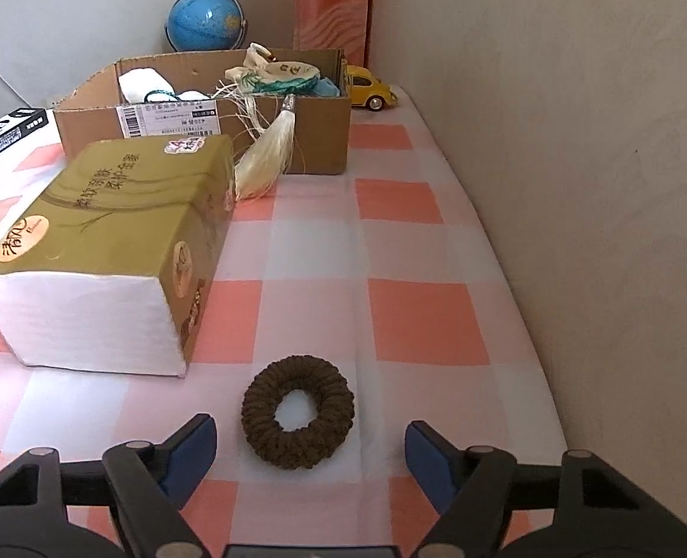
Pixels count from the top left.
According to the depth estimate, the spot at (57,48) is 104.5 cm from the camera.
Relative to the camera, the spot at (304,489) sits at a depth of 14.7 cm.
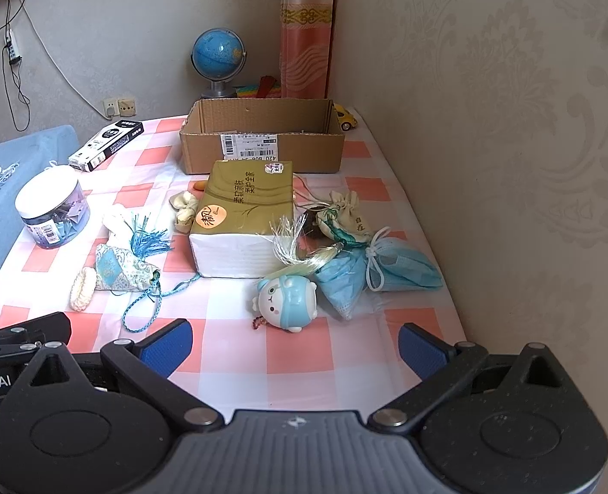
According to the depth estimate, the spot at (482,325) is 26.6 cm from the camera.
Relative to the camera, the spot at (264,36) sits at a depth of 112.8 cm.
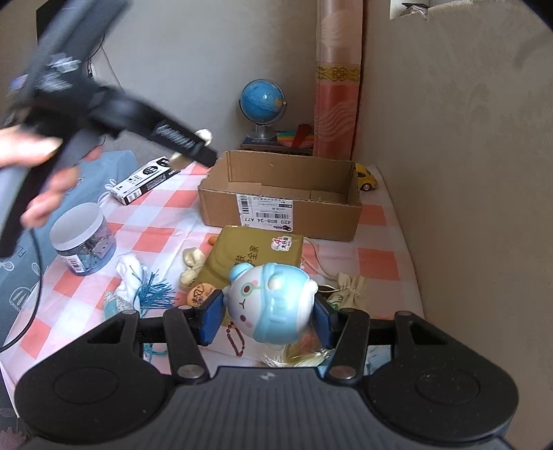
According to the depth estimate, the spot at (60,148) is 10.6 cm from the camera.
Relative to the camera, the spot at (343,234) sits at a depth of 35.2 cm.
